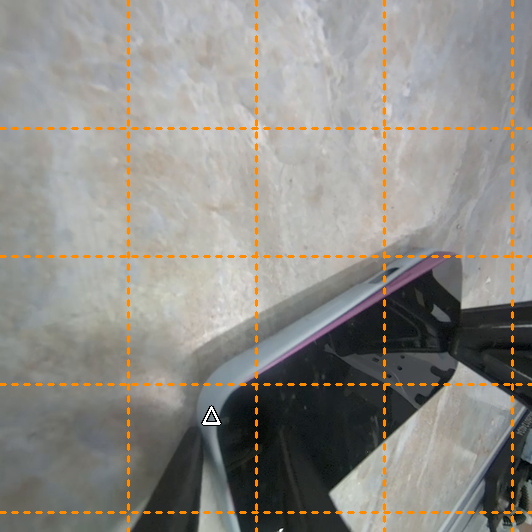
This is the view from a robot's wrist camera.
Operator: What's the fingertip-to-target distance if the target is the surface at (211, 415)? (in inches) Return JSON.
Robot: {"answer_in": 0.6}
